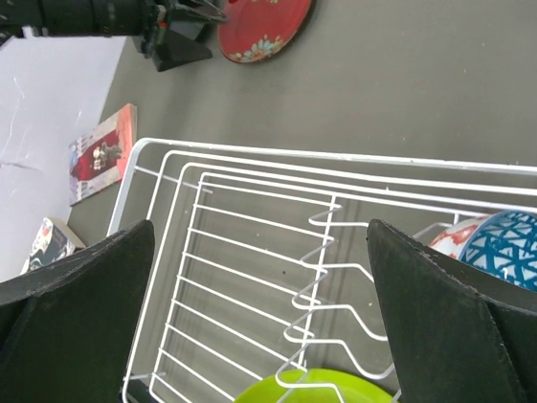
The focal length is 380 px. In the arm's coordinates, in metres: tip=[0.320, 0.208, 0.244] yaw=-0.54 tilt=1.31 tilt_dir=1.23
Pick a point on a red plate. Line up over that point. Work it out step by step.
Red plate: pixel (268, 6)
Going straight down, the gripper lands at: (415, 278)
Gap right in the image: about -0.139 m
Gap up in the image: about 0.367 m
Image right, in the arm's axes = (cos(yaw), sin(yaw)) = (cos(-0.54), sin(-0.54)) = (0.858, -0.514)
Image up, in the arm's axes = (-sin(yaw), cos(yaw)) = (0.514, 0.858)
Move = gap right * image right + gap up * image up = -0.139 * (0.858, -0.514) + 0.367 * (0.514, 0.858) = (0.069, 0.386) m
Goal = tip + move = (0.320, 0.208) + (0.069, 0.386) = (0.389, 0.594) m
Length of the move = sqrt(0.069^2 + 0.386^2) = 0.392 m
Lined up before moving (within 0.02 m)? 0.392 >= 0.02, so no
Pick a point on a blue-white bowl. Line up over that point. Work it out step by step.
Blue-white bowl: pixel (513, 247)
Going straight down, the gripper lands at: (415, 278)
Gap right in the image: about 0.078 m
Gap up in the image: about 0.010 m
Image right, in the arm's axes = (cos(yaw), sin(yaw)) = (cos(-0.54), sin(-0.54)) = (0.858, -0.514)
Image up, in the arm's axes = (-sin(yaw), cos(yaw)) = (0.514, 0.858)
Move = gap right * image right + gap up * image up = 0.078 * (0.858, -0.514) + 0.010 * (0.514, 0.858) = (0.072, -0.032) m
Goal = tip + move = (0.320, 0.208) + (0.072, -0.032) = (0.392, 0.176) m
Length of the move = sqrt(0.072^2 + (-0.032)^2) = 0.079 m
Lined up before moving (within 0.02 m)? 0.079 >= 0.02, so no
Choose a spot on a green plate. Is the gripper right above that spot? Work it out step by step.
Green plate: pixel (364, 388)
Going straight down, the gripper lands at: (415, 278)
Gap right in the image: about -0.053 m
Gap up in the image: about -0.088 m
Image right, in the arm's axes = (cos(yaw), sin(yaw)) = (cos(-0.54), sin(-0.54)) = (0.858, -0.514)
Image up, in the arm's axes = (-sin(yaw), cos(yaw)) = (0.514, 0.858)
Move = gap right * image right + gap up * image up = -0.053 * (0.858, -0.514) + (-0.088) * (0.514, 0.858) = (-0.091, -0.048) m
Goal = tip + move = (0.320, 0.208) + (-0.091, -0.048) = (0.229, 0.160) m
Length of the move = sqrt((-0.091)^2 + (-0.048)^2) = 0.103 m
Lined up (within 0.02 m)? 0.103 >= 0.02, so no
